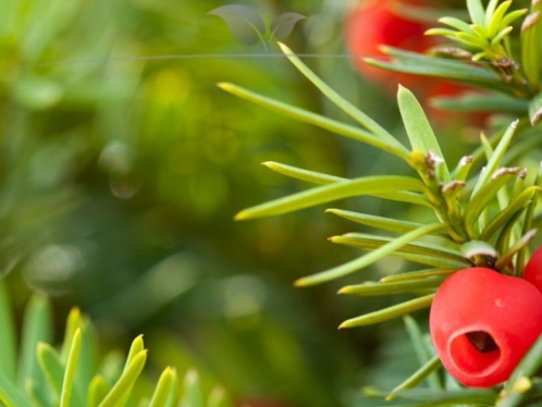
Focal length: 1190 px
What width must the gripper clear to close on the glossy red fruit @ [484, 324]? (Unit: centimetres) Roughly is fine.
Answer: I'd estimate 1cm.
